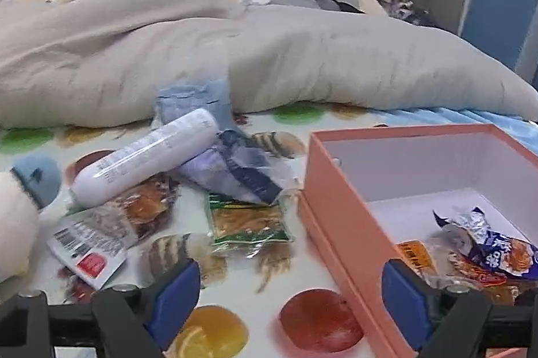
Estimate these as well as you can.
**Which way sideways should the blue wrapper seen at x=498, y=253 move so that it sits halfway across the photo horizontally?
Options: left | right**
left

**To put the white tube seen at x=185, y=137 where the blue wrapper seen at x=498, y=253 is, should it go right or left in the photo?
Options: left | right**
right

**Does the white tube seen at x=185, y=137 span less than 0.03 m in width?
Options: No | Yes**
No

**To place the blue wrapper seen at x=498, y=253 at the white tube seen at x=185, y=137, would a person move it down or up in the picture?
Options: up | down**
up

